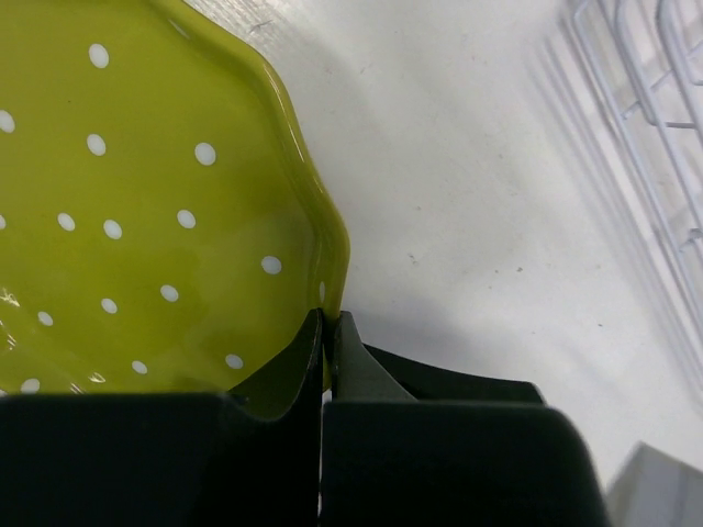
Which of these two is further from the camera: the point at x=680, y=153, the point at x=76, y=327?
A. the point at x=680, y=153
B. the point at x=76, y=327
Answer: A
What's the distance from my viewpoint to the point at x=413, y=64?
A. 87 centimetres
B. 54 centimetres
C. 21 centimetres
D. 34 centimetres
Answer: C
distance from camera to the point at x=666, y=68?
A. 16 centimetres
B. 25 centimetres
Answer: B
